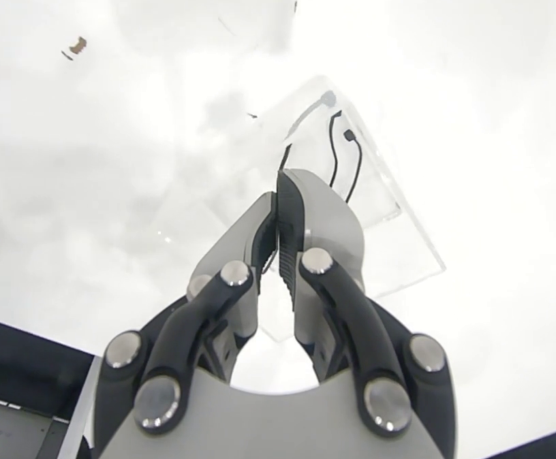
**Question:** Report the depth value at the spot at (48, 432). (Unit: mm)
**Answer:** 578 mm.

**Question:** Report the depth value at the spot at (105, 103). (Unit: mm)
**Answer:** 130 mm.

**Question:** Report the depth value at the spot at (58, 263). (Unit: mm)
**Answer:** 194 mm.

**Question:** Report the depth value at the spot at (224, 336). (Unit: mm)
**Answer:** 81 mm.

**Question:** Report the depth value at the spot at (349, 327). (Unit: mm)
**Answer:** 73 mm.

